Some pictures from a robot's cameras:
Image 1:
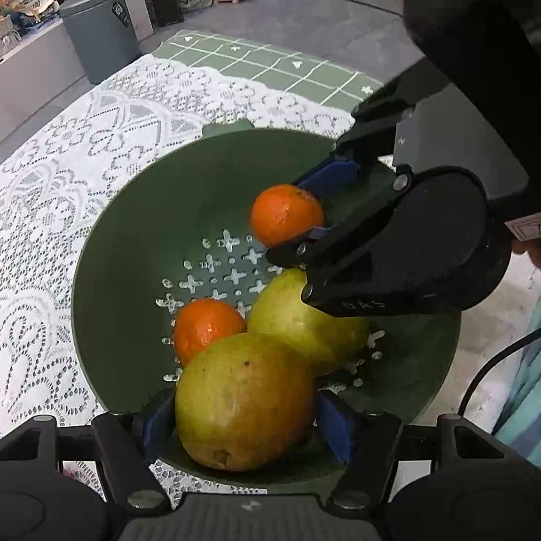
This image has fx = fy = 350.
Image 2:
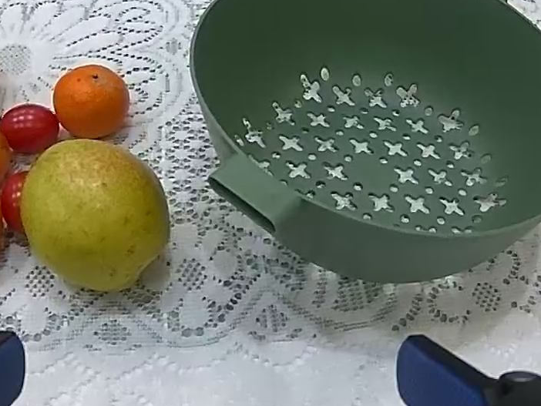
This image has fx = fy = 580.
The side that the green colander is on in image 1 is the left.
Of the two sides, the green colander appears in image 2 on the right.
